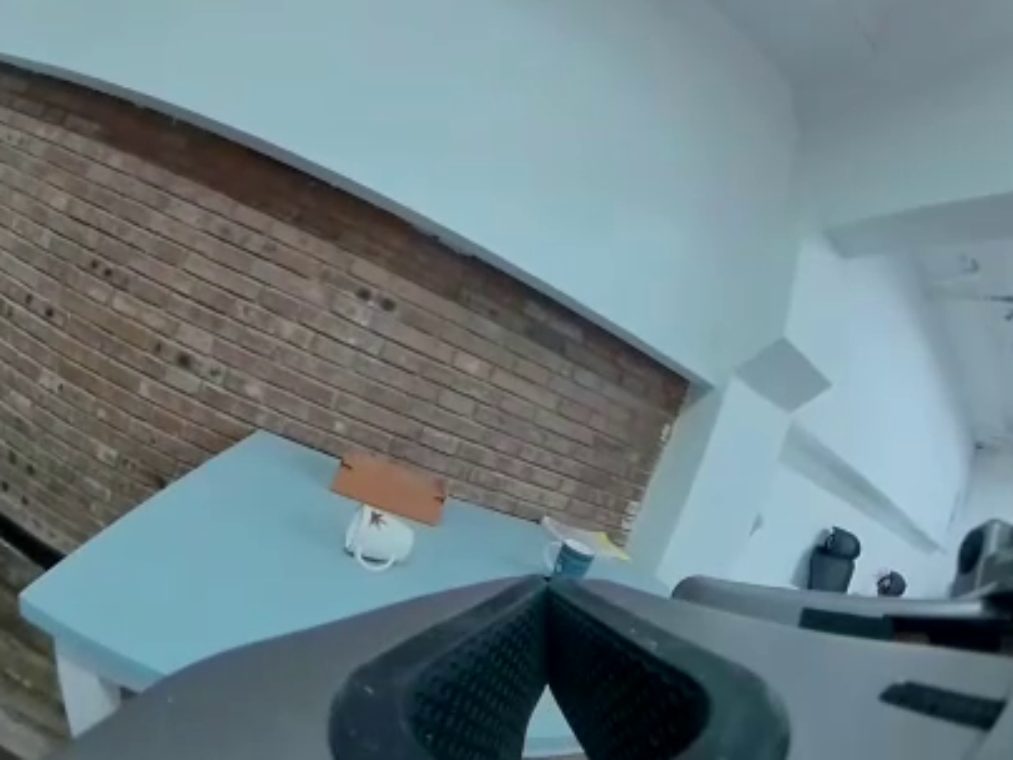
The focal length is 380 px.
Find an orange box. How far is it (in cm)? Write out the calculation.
Pixel: (392, 487)
Opposite edges: (339, 469), (443, 506)
Apparent size = √((443 − 339)² + (506 − 469)²) = 110 px
Real size ≈ 23.6 cm
Distance = focal length × real size ÷ apparent size = 380 × 23.6 ÷ 110 = 81.5 cm
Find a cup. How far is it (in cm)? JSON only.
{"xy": [570, 560], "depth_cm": 75.1}
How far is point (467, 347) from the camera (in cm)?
105.4
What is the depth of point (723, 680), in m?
0.055
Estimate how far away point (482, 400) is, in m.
1.084
